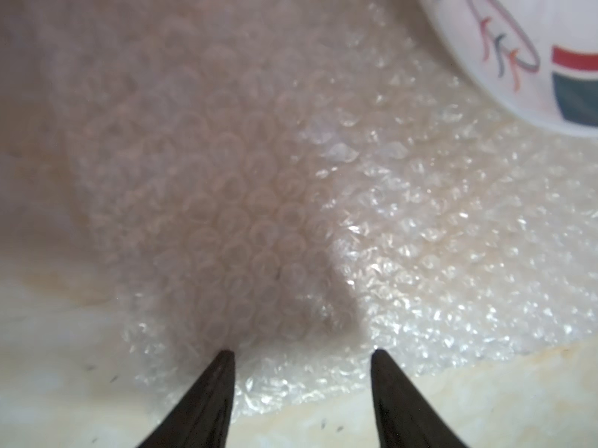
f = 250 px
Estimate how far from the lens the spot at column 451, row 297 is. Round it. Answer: about 0.11 meters
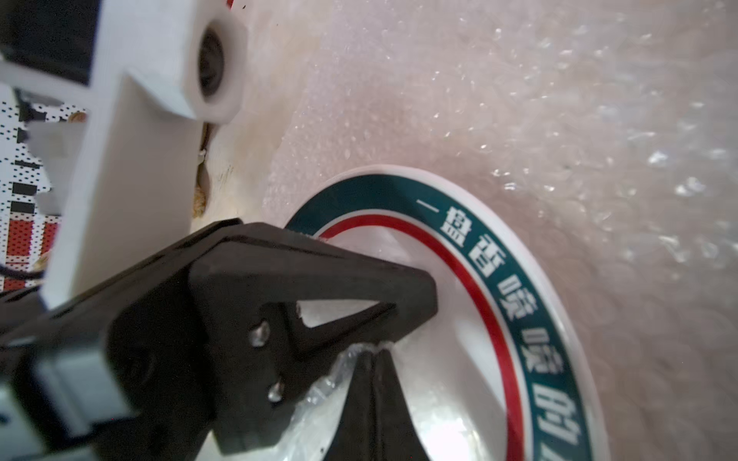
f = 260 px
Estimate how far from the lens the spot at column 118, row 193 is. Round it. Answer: about 0.08 meters
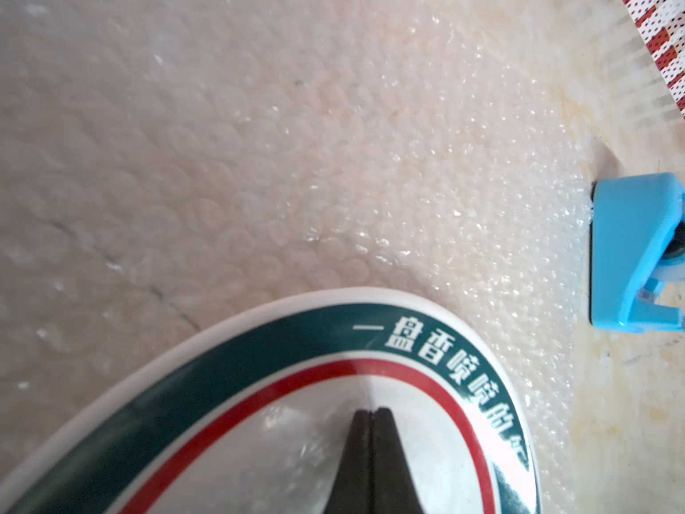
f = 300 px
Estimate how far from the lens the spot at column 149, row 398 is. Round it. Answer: about 0.07 meters
